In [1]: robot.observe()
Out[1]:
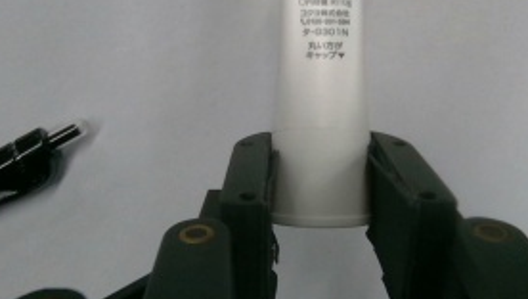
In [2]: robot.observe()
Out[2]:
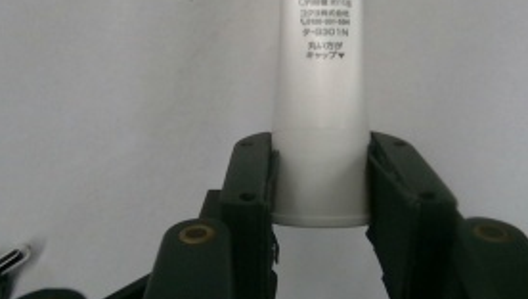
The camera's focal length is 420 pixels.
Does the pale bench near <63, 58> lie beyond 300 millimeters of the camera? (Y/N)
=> N
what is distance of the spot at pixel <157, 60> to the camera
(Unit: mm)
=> about 154 millimeters
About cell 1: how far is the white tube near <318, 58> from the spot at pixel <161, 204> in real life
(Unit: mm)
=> about 77 millimeters
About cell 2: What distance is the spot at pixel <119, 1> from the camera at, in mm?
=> about 155 millimeters
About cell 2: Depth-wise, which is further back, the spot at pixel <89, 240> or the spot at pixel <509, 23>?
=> the spot at pixel <509, 23>
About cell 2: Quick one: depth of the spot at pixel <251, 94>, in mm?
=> about 155 millimeters
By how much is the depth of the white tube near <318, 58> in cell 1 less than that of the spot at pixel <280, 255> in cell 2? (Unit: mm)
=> 66 millimeters
